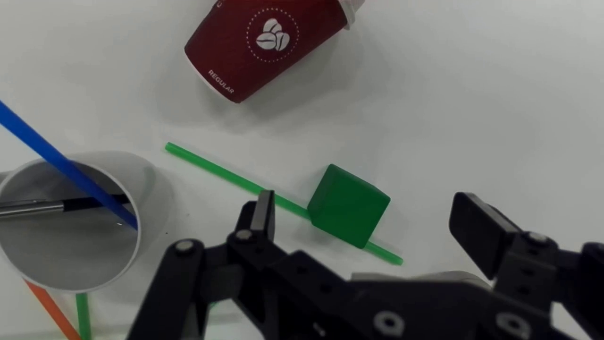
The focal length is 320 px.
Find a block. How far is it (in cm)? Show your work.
Position in the image: (350, 208)
Edge pixels: (332, 234), (361, 179)
Apparent size = √((361 - 332)² + (234 - 179)²) = 62 px
True size ≈ 5.1 cm
Distance = focal length · true size / apparent size = 320 · 5.1 / 62 = 26.3 cm
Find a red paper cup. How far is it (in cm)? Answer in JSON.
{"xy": [269, 43], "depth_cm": 22.2}
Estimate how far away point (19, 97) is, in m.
0.282
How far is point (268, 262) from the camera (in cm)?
10.2
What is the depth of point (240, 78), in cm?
23.7
